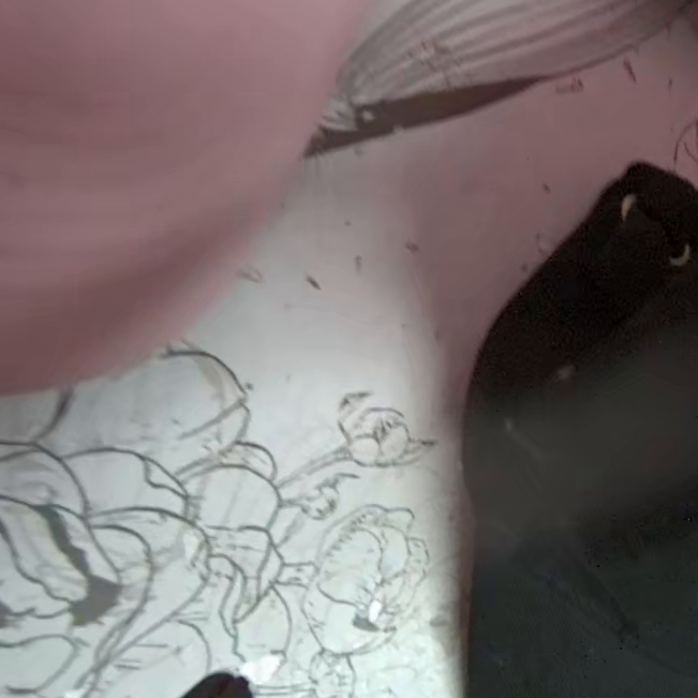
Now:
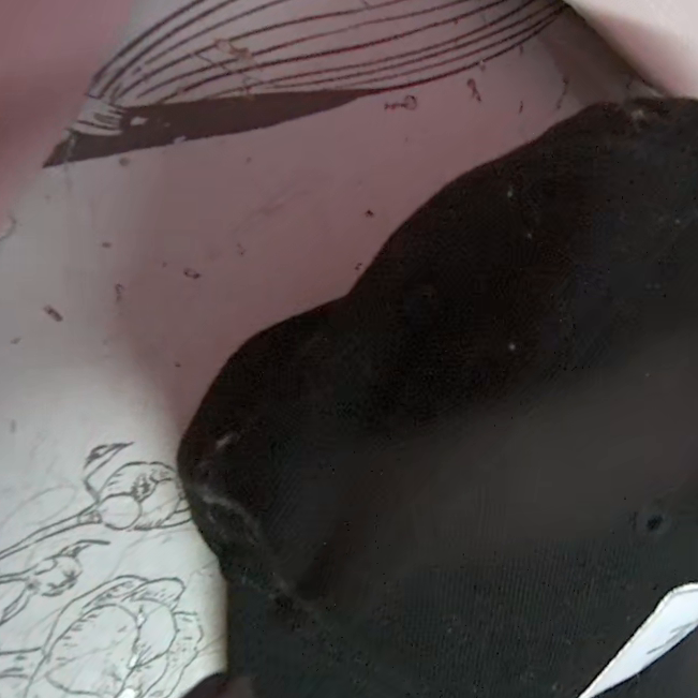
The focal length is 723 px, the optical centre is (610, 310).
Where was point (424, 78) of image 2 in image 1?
[587, 63]
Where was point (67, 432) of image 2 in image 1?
[325, 382]
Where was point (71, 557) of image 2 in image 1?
[331, 487]
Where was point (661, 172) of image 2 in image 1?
moved
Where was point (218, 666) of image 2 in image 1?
[442, 586]
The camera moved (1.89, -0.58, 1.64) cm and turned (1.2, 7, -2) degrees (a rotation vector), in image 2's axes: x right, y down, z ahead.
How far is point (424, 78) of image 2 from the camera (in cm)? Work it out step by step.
Match in image 1: (587, 63)
Lens distortion: small, but non-square pixels can throw off triangulation
Depth ≈ 18.5 cm
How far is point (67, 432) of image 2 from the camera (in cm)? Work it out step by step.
Match in image 1: (325, 382)
Lens distortion: small
Without the rotation = (325, 382) rotated by (-1.2, -7, 2) degrees = (214, 390)
Shift in x = 214 − 67 = 147 px
Pixels from centre = 214 − 610 = -396 px
Depth = (focal length × move right − pixels from centre × move ahead) ÷ shift = (723 × 1.89 − (-396) × 1.64) ÷ 147 = (1366.47 − (-649.44)) ÷ 147 = 2015.91 ÷ 147 = 13.7 cm
